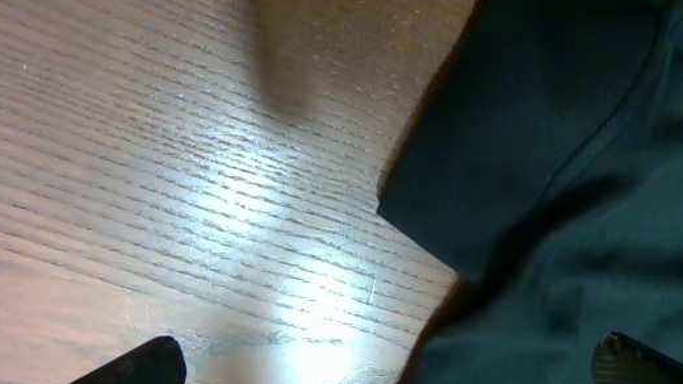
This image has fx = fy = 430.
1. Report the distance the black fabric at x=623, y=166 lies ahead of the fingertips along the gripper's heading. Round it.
0.10m
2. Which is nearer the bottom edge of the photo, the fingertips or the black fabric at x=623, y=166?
the fingertips
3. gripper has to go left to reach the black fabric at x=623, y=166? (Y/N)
N
